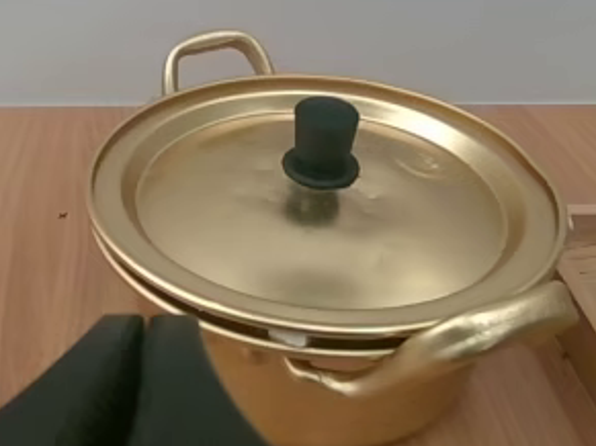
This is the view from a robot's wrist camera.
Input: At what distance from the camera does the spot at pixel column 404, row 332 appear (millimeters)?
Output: 225 mm.
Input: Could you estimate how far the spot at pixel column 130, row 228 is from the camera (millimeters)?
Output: 261 mm.
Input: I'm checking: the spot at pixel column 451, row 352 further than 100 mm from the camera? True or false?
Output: True.
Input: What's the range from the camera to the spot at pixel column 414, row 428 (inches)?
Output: 11.3 in.
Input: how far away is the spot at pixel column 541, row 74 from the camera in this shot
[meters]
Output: 0.513 m.
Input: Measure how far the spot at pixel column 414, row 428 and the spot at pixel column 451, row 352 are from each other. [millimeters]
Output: 86 mm.
